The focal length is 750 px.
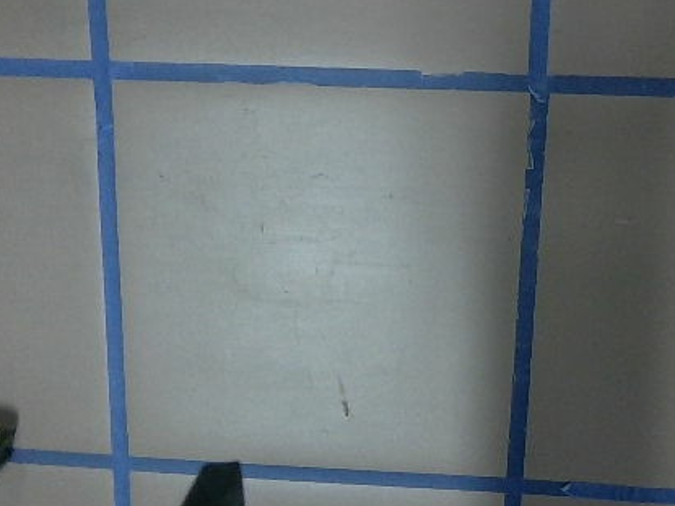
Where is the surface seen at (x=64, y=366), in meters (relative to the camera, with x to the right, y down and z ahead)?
(-0.164, 0.068, 0.479)

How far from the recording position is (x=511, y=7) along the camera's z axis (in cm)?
38.4

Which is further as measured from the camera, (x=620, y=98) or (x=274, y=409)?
(x=274, y=409)

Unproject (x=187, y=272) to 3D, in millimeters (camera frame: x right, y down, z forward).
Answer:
(-86, 11, 451)

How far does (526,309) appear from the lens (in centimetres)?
42.7

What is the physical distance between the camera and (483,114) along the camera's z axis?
0.401 m

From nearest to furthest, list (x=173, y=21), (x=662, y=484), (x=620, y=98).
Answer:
(x=620, y=98) → (x=173, y=21) → (x=662, y=484)

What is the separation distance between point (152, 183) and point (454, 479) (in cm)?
25.0

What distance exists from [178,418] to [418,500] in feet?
0.508

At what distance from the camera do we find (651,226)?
0.403m

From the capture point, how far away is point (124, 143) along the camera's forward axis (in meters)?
0.436

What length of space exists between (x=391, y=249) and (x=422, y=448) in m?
0.125

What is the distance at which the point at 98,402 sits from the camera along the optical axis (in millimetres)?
482

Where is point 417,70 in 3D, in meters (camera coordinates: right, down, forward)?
(0.043, -0.098, 0.400)

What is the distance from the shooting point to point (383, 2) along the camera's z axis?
393 mm

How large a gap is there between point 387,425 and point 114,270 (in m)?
0.185

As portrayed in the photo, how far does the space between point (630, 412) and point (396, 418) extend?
13.8 centimetres

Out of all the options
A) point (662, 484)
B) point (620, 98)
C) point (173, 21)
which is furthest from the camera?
point (662, 484)

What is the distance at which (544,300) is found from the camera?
42.3 cm

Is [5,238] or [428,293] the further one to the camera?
[5,238]

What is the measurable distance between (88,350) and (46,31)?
0.612 feet

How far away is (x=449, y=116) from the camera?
0.404 meters
